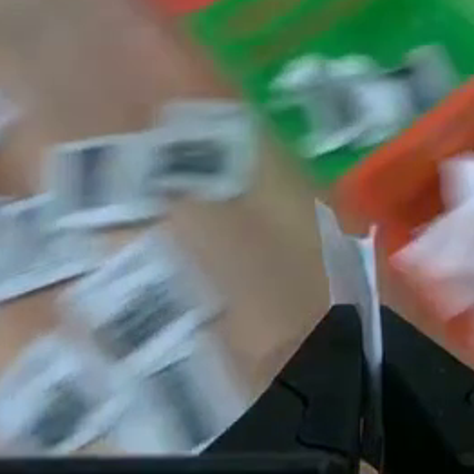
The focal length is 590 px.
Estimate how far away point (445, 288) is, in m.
0.24
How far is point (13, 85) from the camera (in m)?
0.33
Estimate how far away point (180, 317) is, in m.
0.27
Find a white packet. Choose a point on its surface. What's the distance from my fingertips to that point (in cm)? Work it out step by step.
Where the fingertips would meet: at (367, 328), depth ≈ 10.9 cm
White packet: at (102, 180), depth ≈ 29.7 cm
Ahead = object depth - fingertip depth = 29.7 - 10.9 = 18.8 cm
Right of the fingertips ≈ -11.6 cm
Down from the fingertips ≈ -4.3 cm
Total distance = sqrt(ahead^2 + right^2 + down^2) = sqrt(18.8^2 + (-11.6)^2 + (-4.3)^2) = 22.5 cm
